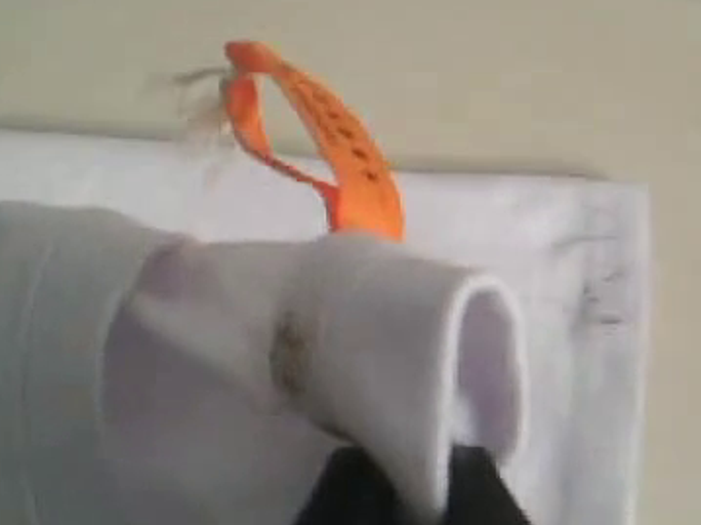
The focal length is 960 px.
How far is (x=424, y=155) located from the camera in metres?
0.315

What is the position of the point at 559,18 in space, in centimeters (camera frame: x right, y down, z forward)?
(7.3, -8.5, 33.1)

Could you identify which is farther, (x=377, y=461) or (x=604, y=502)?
(x=604, y=502)

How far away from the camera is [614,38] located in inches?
12.99

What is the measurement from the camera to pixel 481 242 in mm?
309

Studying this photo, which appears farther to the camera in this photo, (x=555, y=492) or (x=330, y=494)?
(x=555, y=492)

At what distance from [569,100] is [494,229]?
5.3 cm

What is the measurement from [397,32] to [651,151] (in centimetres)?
9.5

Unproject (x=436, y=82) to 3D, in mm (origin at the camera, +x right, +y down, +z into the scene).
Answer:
(29, -61, 322)

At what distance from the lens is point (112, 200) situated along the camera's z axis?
1.018 feet

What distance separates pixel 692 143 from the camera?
1.055 feet

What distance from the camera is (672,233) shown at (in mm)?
312

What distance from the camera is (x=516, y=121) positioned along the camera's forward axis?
1.048ft

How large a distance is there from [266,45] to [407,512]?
24.8 cm

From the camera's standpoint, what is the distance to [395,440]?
0.103m

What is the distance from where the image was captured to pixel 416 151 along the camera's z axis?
0.315 m

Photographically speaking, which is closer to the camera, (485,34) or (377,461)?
(377,461)

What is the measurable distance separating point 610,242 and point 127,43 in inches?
6.75

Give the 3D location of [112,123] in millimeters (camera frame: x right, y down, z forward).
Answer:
(-76, -45, 314)

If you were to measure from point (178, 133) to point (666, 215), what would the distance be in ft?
0.533
